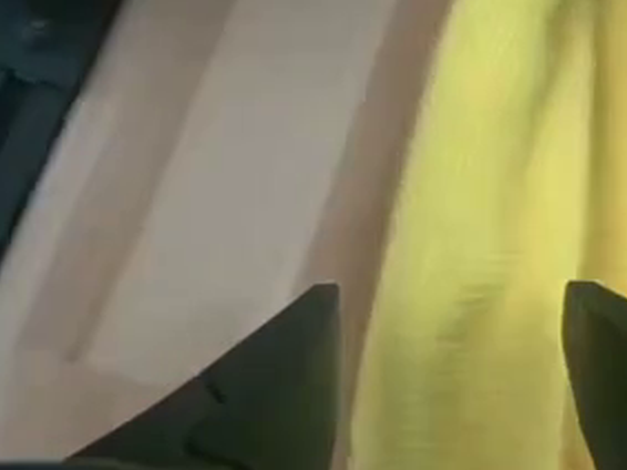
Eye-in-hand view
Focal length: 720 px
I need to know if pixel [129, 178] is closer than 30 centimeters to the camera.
Yes
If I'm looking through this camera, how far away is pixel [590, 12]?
About 14.8 centimeters
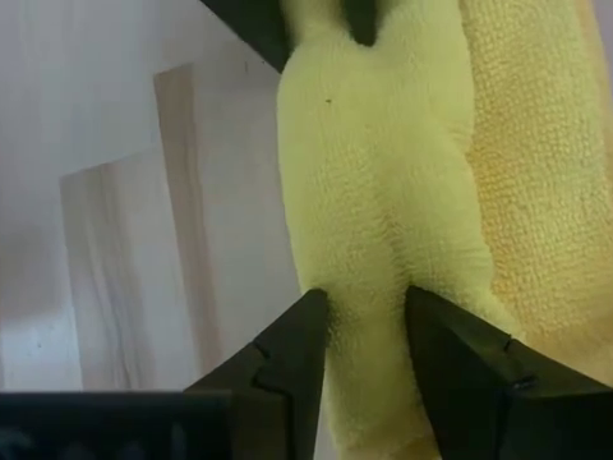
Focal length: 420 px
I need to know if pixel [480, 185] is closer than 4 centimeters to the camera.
No
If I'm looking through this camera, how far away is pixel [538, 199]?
About 9.9 centimeters
